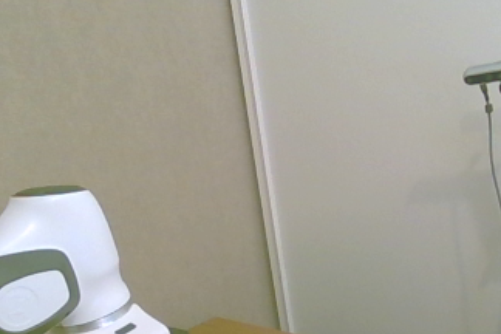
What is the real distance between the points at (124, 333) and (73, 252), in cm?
9.3
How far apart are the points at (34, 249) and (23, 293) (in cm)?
4.2
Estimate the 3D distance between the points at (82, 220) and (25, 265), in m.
0.075
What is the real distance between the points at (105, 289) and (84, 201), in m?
0.089
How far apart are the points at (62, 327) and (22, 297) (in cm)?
8.5
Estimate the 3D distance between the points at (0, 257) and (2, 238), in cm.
2.4
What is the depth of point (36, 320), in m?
0.541
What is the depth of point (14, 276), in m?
0.523
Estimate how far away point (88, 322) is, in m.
0.607
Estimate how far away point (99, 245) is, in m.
0.602
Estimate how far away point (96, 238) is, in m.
0.599
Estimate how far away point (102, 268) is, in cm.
60.5
